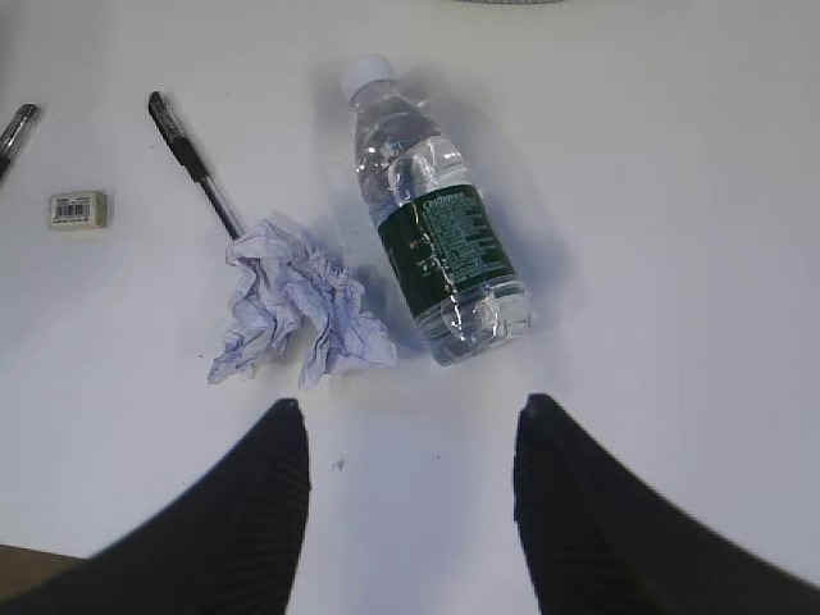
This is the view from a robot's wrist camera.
How far ahead of the fingertips is the bottle seen at (465, 295), measured along the gripper's pointing direction?
About 17.9 cm.
How far is it from the fingertips to the pen seen at (169, 127)?
About 34.5 cm from the pen seen at (169, 127).
Along the tool's pointing axis, how far past the tip is the white cap seen at (368, 69)?
The white cap seen at (368, 69): 27.4 cm.
Is my end effector aligned on the bottle seen at (465, 295) inside 4 cm?
No.
In the gripper's frame, what's the up/down move from the current aim to the white cap seen at (368, 69)?
A correction of 3.6 cm up.
How should I move, left or right, to get my gripper in line with the white cap seen at (368, 69)?
Left, as far as I can tell.
